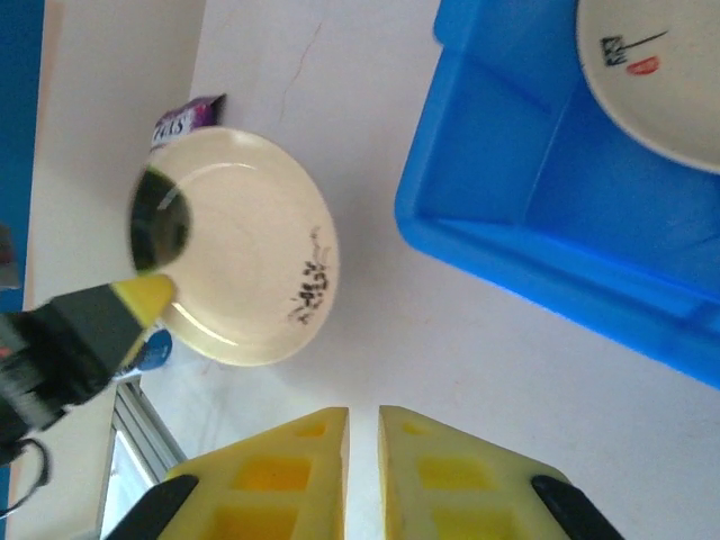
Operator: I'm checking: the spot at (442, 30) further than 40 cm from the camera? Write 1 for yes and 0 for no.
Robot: 0
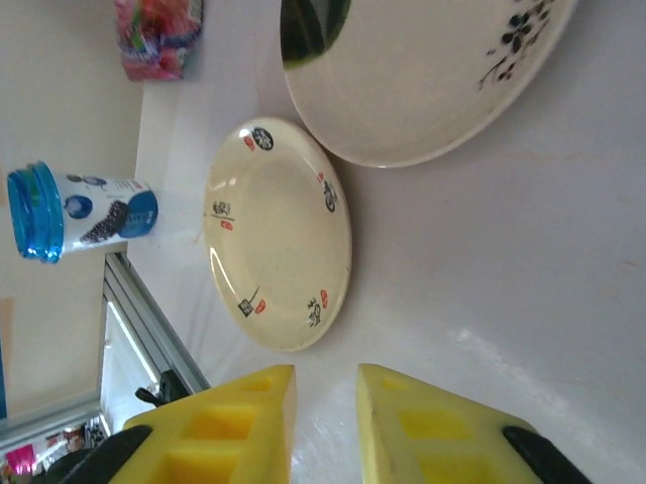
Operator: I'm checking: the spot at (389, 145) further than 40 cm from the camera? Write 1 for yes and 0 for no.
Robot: 0
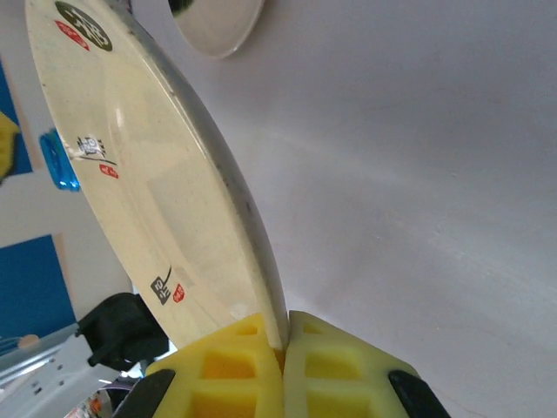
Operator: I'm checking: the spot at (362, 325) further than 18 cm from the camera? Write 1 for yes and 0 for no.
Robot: 1
